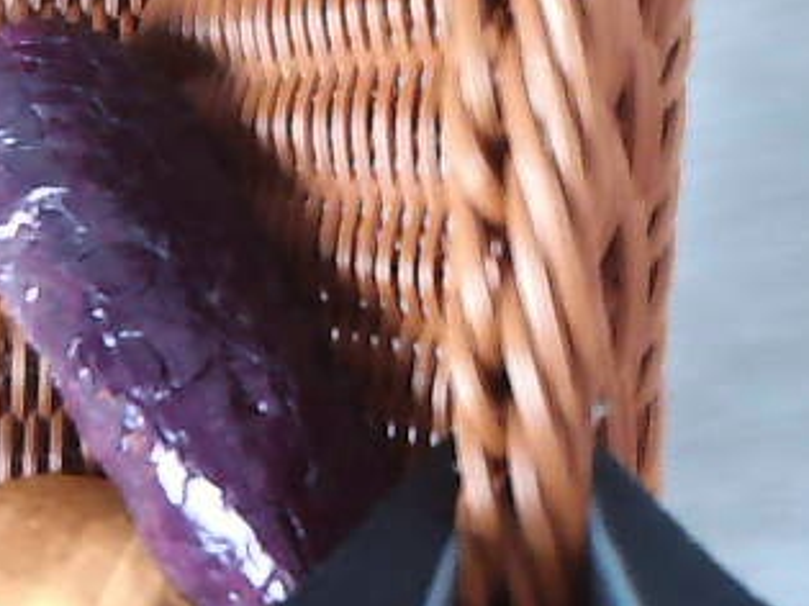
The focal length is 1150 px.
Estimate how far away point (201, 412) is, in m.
0.166
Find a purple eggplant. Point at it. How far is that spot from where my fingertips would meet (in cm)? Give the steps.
Where the fingertips would meet: pixel (533, 461), depth ≈ 13.4 cm
Purple eggplant: pixel (98, 201), depth ≈ 18.6 cm
Forward = object depth - fingertip depth = 18.6 - 13.4 = 5.2 cm
Right of the fingertips ≈ -7.0 cm
Down from the fingertips ≈ -3.2 cm
Total distance = sqrt(forward^2 + right^2 + down^2) = sqrt(5.2^2 + (-7.0)^2 + (-3.2)^2) = 9.3 cm
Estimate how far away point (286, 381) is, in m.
0.173
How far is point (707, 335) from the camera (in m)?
0.386
